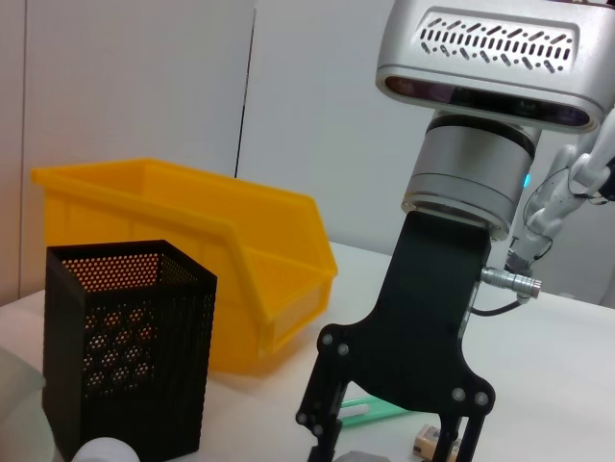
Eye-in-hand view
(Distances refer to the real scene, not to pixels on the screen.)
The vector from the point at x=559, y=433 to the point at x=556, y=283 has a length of 205.5 centimetres.
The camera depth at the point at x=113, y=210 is 43.2 centimetres.
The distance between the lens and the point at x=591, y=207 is 222.0 centimetres.
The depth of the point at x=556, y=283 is 231.2 centimetres.
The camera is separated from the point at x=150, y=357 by 30.6 centimetres.
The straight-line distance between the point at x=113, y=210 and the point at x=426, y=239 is 26.8 centimetres.
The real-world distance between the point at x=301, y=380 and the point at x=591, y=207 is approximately 209.4 centimetres.
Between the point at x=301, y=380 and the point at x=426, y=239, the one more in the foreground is the point at x=426, y=239.
